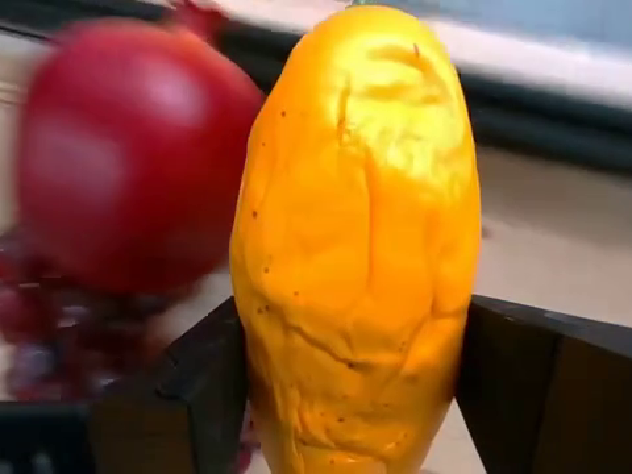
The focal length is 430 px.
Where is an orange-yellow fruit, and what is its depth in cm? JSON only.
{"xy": [354, 241], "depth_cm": 7.1}
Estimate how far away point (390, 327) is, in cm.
7.3
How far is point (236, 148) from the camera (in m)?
0.115
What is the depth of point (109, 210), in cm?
10.8
